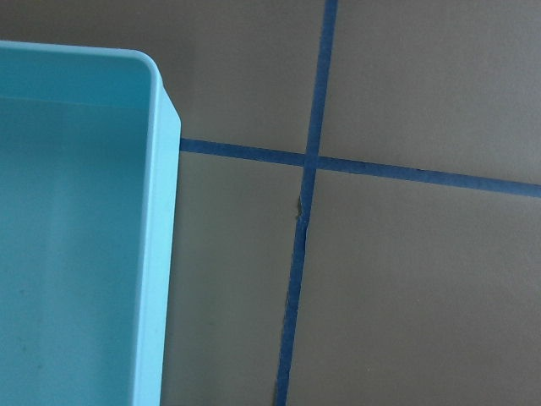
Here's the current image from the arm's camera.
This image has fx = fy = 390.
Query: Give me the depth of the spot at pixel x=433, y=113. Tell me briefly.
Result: Looks like 31.8 cm.
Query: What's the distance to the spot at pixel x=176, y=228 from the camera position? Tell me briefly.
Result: Roughly 31.5 cm.
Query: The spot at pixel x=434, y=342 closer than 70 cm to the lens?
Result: Yep.
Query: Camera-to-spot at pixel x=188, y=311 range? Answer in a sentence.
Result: It's about 31.6 cm away.
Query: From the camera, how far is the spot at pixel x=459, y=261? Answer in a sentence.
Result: That's 32.0 cm.
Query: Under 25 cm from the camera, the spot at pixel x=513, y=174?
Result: Nope.
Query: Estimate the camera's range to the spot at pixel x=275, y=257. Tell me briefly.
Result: About 31.7 cm.
